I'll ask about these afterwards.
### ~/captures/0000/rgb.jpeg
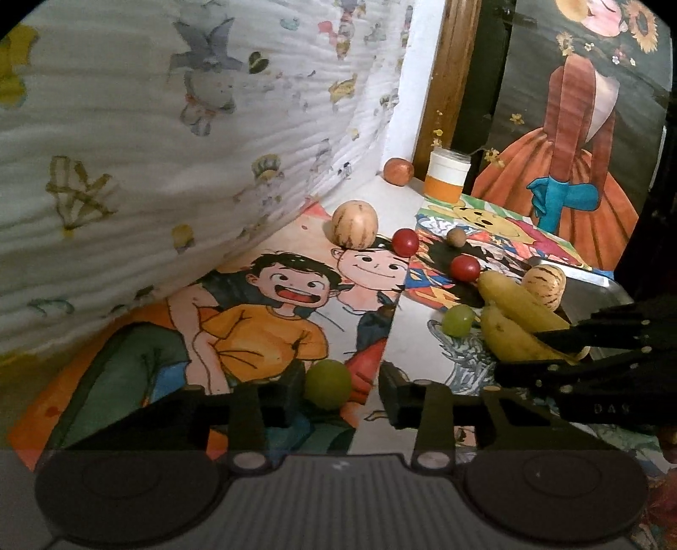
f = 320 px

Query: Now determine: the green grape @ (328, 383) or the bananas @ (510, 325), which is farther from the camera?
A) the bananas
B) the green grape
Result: A
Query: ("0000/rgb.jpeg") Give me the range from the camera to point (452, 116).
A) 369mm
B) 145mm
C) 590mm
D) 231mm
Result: C
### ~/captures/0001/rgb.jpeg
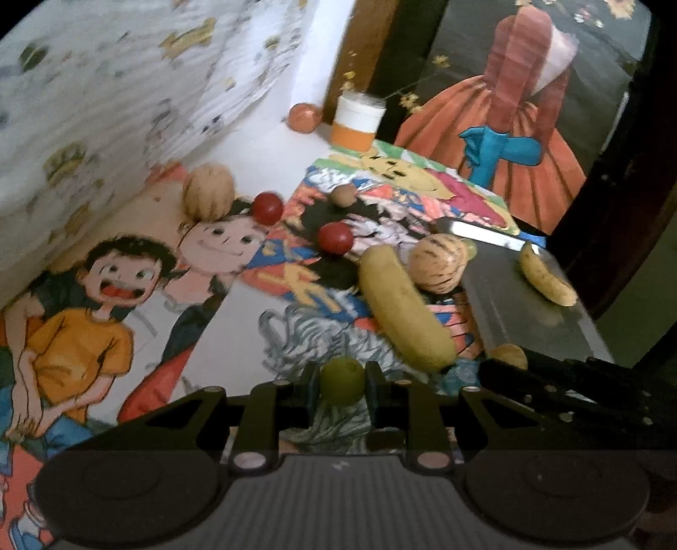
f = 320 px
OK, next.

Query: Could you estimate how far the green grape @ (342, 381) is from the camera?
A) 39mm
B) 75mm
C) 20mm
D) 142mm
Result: D
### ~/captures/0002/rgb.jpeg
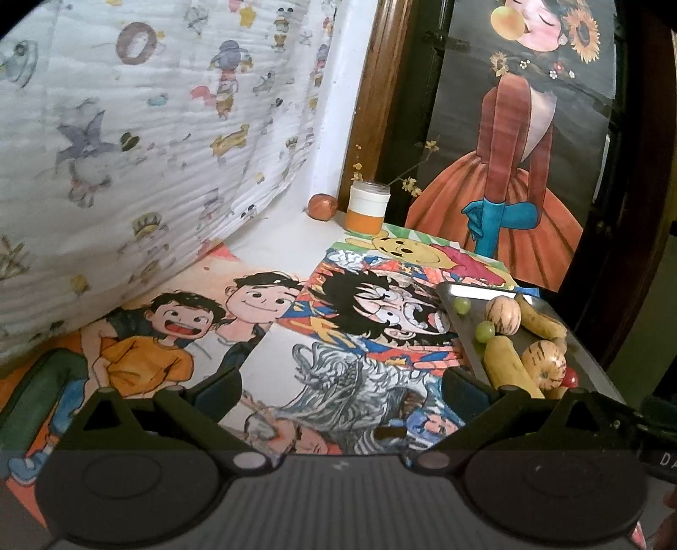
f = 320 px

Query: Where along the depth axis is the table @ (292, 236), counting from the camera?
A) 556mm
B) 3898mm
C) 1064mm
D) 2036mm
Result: A
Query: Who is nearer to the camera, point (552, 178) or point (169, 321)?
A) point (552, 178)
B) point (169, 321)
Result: B
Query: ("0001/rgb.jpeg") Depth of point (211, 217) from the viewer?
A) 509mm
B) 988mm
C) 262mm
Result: C
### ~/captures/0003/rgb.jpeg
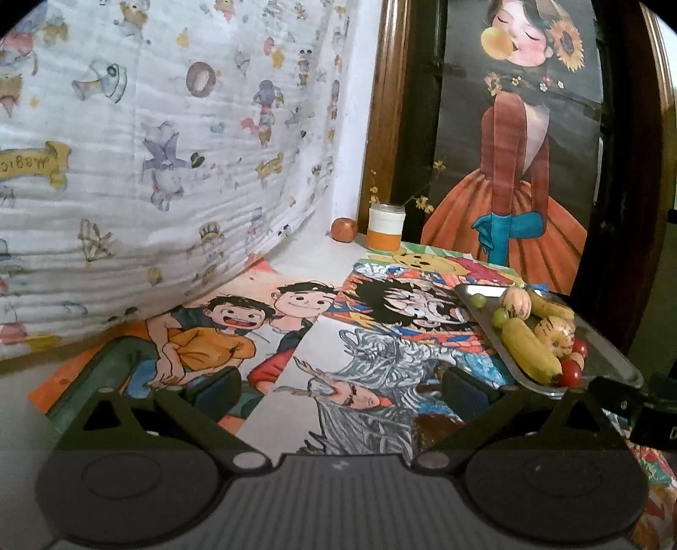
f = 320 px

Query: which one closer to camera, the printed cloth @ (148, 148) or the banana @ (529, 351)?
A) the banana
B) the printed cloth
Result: B
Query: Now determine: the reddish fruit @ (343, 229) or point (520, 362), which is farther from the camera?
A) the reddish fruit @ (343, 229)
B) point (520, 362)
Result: A
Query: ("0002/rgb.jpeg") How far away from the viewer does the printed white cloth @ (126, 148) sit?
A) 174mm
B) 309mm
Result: A
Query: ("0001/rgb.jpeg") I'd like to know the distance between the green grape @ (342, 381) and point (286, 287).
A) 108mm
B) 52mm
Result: A
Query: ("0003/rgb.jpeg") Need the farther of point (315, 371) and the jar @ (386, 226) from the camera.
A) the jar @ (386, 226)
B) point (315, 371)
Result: A
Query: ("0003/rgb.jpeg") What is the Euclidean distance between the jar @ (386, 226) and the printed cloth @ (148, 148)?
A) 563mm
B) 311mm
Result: A
